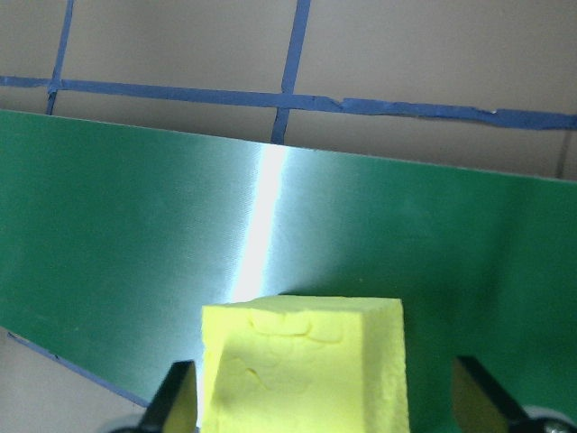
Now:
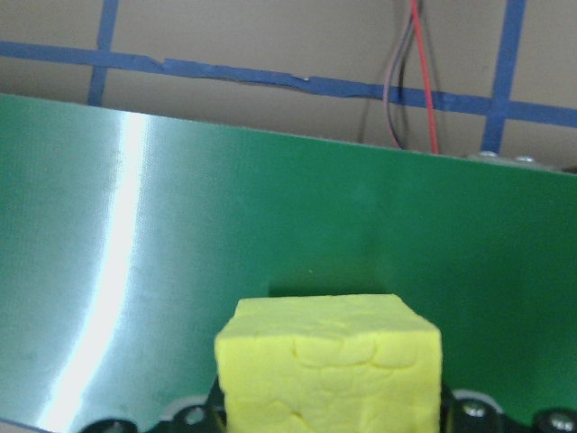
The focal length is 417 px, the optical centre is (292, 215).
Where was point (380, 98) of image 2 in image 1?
out of view
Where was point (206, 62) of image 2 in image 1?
[384, 99]
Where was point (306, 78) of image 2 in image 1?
[493, 110]
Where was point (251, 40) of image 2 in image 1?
[433, 75]
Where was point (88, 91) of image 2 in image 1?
[272, 130]
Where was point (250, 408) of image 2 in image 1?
moved
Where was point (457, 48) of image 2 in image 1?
out of view
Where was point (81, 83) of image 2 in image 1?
[266, 123]
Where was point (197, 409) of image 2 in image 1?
on the gripper
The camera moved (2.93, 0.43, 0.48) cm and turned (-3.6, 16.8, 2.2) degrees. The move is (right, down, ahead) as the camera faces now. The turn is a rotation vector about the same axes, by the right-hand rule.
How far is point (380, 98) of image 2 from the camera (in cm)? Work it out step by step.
In image 1: out of view, so can't triangulate
Estimated depth ≈ 23.3 cm
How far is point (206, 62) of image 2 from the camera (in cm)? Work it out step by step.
In image 1: (384, 99)
Lens distortion: small
With the camera's turn undone = (384, 99) rotated by (3.6, -16.8, -2.2) degrees = (256, 72)
Parallax in x = 256 − 206 = 50 px
Pixels from centre = 256 − 292 = -36 px
Depth = (focal length × move right − pixels from centre × move ahead) ÷ parallax = (417 × 2.93 − (-36) × 0.48) ÷ 50 = (1221.81 − (-17.28)) ÷ 50 = 1239.09 ÷ 50 = 24.8 cm
